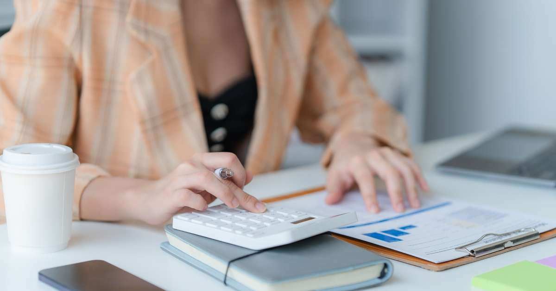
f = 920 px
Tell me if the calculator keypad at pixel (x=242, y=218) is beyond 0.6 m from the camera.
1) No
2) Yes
2
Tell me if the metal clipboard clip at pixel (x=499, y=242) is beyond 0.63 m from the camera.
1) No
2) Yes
2
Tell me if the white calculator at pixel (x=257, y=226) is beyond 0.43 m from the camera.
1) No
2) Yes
2
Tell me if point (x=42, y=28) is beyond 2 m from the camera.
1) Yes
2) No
2
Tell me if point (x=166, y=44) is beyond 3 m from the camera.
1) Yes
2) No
2
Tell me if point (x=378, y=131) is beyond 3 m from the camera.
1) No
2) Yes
1
